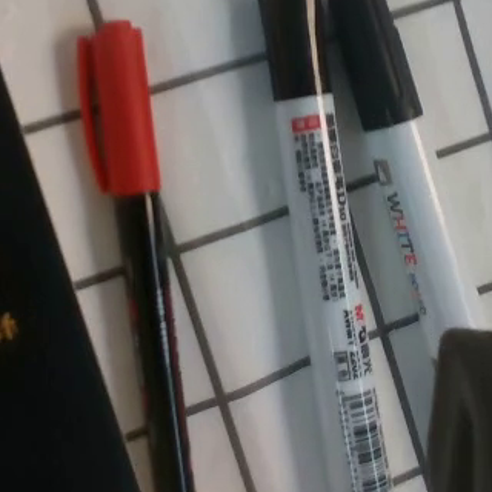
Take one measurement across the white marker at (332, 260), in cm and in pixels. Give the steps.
Real size ≈ 1.5 cm
Edge pixels: (297, 265), (355, 257)
Size in the image = √((355 − 297)² + (265 − 257)²) = 59 px
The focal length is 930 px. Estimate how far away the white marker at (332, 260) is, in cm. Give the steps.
Depth = focal length × real size / size in the image = 930 × 1.5 / 59 = 23.6 cm
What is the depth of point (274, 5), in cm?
23.1
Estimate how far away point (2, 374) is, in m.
0.191
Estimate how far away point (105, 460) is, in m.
0.196
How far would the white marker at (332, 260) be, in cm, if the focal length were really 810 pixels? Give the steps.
Depth = focal length × real size / size in the image = 810 × 1.5 / 59 = 20.6 cm
